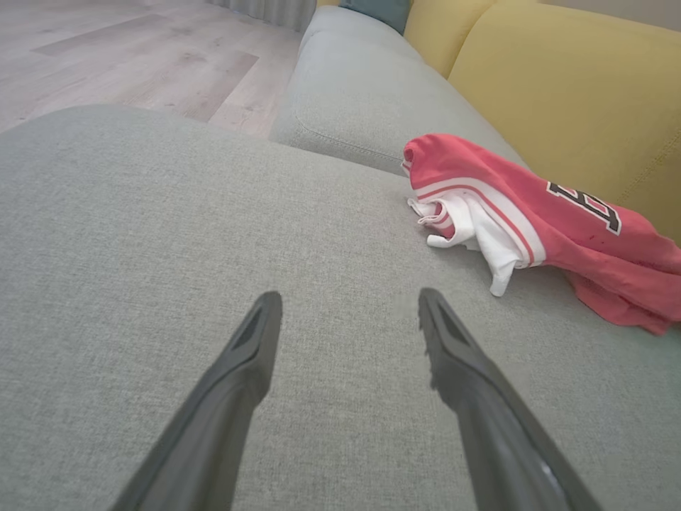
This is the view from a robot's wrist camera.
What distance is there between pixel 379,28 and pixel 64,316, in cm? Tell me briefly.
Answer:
About 216.3cm apart.
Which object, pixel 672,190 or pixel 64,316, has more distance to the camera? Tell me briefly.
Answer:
Pixel 672,190, by depth.
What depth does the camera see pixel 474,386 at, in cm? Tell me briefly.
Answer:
Depth: 7.1cm.
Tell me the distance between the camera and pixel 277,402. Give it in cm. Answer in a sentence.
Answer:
The depth is 17.0cm.
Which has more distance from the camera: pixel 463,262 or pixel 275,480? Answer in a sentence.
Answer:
Pixel 463,262 lies farther out.
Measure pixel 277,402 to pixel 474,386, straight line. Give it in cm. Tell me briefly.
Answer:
Straight line: 12.4cm.
